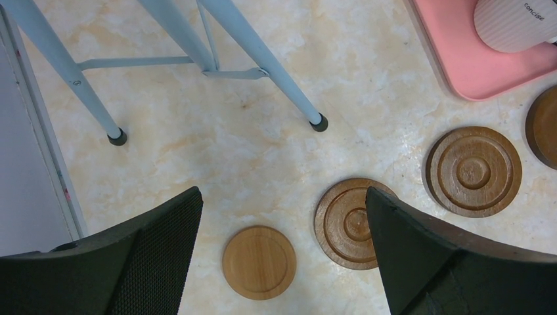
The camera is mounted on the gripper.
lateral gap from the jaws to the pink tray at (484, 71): 0.246 m right
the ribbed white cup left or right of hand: right
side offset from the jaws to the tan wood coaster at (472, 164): 0.227 m right
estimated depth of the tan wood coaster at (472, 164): 0.338 m
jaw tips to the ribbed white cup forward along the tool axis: 0.215 m
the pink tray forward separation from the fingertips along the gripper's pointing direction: 0.221 m
